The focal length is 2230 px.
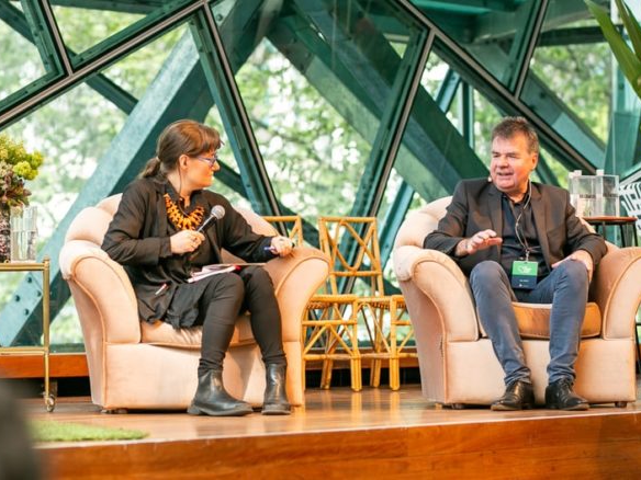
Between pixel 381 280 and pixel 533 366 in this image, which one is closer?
pixel 533 366

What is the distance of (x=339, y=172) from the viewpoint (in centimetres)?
1331

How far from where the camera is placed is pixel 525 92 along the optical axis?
14.7m

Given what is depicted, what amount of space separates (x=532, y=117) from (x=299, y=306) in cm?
658

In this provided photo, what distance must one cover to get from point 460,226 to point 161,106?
4121mm

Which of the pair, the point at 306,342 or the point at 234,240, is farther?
the point at 306,342

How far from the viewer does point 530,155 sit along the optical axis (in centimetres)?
843

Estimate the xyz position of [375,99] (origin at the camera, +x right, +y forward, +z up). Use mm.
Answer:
(335, 13487, 854)

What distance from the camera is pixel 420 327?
27.6 ft

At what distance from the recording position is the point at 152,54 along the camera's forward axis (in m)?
12.3

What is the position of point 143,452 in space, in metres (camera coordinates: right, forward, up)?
(-0.44, 5.53, -0.53)

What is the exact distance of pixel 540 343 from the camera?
7937 millimetres

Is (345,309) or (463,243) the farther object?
(345,309)

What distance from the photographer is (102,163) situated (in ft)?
39.3

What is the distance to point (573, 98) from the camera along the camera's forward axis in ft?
49.2

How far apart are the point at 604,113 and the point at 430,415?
316 inches

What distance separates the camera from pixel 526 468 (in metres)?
6.80

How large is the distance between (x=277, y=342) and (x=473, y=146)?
6.72 m

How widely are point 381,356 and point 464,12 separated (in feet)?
11.8

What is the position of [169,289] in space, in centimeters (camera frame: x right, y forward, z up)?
(-53, 782, -18)

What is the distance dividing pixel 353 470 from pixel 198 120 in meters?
6.49
